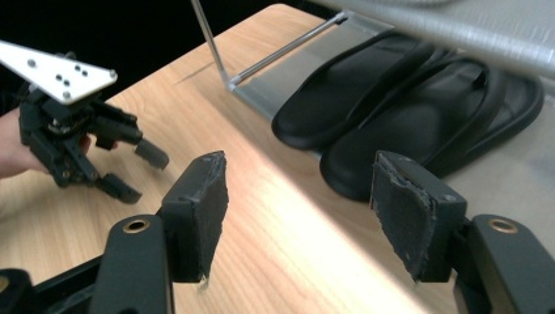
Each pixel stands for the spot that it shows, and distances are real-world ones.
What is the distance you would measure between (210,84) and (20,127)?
0.860 feet

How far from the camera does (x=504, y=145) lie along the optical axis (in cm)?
29.6

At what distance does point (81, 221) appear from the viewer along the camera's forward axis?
350 millimetres

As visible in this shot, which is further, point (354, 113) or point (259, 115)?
point (259, 115)

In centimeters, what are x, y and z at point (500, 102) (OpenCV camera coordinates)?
(21.9, -5.3, 27.6)

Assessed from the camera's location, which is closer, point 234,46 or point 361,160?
point 361,160

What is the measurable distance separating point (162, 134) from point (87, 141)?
10.4cm

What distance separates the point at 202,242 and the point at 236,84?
0.40m

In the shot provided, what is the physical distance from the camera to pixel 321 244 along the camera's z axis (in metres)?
0.28

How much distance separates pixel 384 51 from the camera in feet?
1.26

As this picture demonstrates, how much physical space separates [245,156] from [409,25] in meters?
0.26

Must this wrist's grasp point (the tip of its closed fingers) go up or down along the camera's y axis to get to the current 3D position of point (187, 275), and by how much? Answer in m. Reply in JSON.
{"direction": "down", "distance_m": 0.024}

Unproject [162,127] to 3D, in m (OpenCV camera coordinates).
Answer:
(-0.171, -0.044, 0.426)

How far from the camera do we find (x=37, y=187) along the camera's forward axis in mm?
401

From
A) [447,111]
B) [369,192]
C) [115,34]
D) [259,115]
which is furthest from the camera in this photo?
[115,34]

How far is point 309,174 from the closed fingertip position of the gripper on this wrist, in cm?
21.7

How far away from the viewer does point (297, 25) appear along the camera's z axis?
0.53 meters

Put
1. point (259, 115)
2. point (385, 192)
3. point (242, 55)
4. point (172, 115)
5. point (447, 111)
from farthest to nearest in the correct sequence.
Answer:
1. point (242, 55)
2. point (172, 115)
3. point (259, 115)
4. point (447, 111)
5. point (385, 192)

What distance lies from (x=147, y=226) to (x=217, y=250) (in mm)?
242

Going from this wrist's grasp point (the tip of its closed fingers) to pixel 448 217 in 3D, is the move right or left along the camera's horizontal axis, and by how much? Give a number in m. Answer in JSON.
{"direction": "right", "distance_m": 0.033}

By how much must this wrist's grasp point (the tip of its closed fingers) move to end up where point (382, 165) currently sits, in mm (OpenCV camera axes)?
(26, -4, -20)

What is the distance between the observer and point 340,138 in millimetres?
304

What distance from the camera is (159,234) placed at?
0.211ft

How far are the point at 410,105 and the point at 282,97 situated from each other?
0.17m

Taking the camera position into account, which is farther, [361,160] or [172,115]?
[172,115]

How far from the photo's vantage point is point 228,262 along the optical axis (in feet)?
0.93

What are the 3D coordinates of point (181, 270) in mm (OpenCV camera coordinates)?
(-25, 29, 73)
